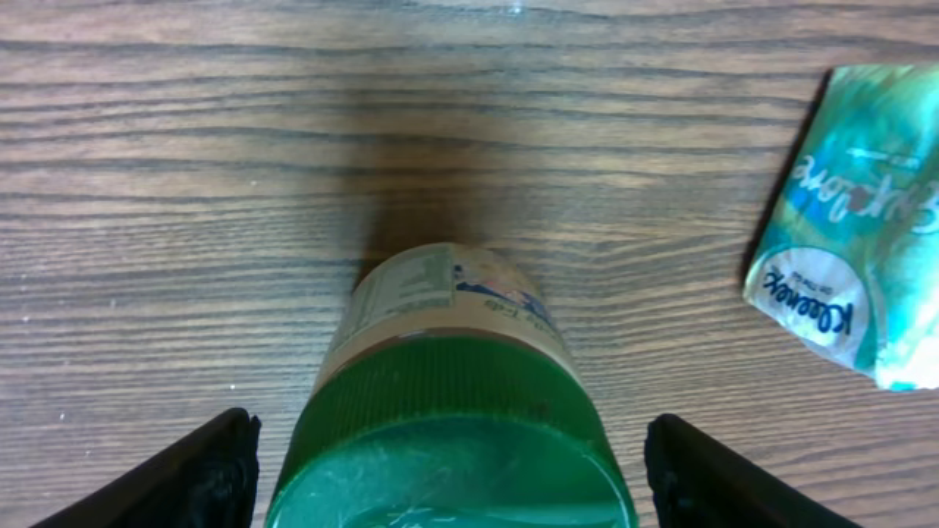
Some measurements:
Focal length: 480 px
Operator: Give me the depth of the green-lidded container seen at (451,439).
Robot: About 71 millimetres
Operator: Quick one: depth of the teal tissue pack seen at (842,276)?
Robot: About 123 millimetres
Operator: pointing at the teal tissue pack: required horizontal and vertical move
Robot: Right by 98 millimetres, up by 17 millimetres
Operator: lateral offset of the green-lidded container from the end effector's fingertips.
Robot: Left by 2 millimetres
